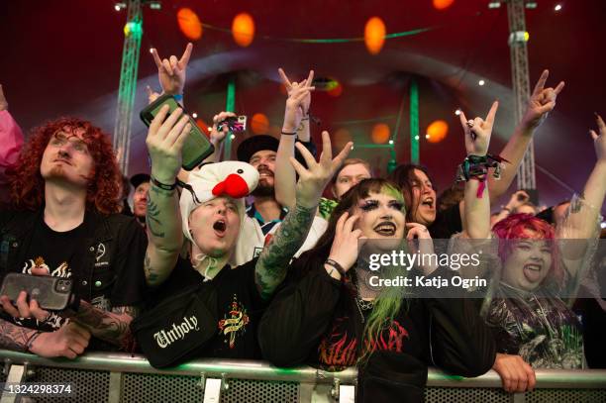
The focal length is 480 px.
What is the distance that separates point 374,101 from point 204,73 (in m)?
3.38

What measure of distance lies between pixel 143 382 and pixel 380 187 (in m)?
1.10

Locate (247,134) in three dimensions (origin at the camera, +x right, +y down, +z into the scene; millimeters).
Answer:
(-1075, -1294, 9227)

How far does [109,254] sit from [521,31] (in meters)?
6.59

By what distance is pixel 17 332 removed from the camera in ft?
5.23

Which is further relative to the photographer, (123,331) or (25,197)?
(25,197)

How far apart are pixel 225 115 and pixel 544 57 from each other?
5.92 metres

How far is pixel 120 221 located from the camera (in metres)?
2.00

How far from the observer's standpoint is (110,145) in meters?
2.31

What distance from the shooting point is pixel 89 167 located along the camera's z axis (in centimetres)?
211

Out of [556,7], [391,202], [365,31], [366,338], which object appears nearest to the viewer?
[366,338]

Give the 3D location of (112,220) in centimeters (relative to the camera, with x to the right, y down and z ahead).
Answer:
(-80, 8, 201)

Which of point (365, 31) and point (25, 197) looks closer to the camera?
point (25, 197)

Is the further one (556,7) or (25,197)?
(556,7)

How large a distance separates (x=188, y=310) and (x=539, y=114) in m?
1.79

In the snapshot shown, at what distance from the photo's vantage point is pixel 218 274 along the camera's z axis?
1.78 m

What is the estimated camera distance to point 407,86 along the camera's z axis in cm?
944

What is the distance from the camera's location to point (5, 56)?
19.2 feet

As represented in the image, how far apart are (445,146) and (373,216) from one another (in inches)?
300

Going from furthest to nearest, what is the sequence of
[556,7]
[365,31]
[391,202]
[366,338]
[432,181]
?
[365,31]
[556,7]
[432,181]
[391,202]
[366,338]

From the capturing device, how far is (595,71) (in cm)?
610

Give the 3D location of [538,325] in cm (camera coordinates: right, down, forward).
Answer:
(84, 44, 172)

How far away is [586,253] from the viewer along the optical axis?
2.04 meters
